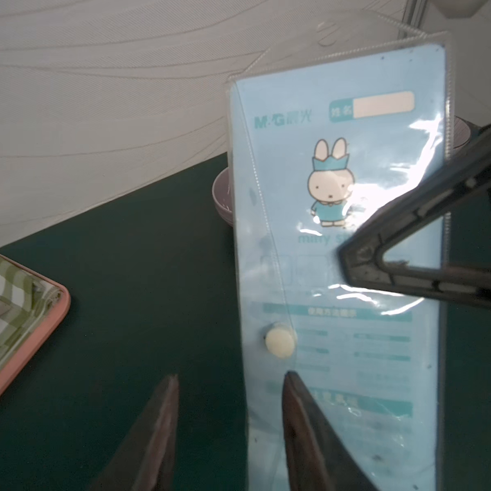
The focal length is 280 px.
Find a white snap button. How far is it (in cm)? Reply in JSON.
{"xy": [280, 340], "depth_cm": 12.0}
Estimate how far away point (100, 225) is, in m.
0.470
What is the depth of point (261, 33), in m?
0.473
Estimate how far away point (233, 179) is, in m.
0.127
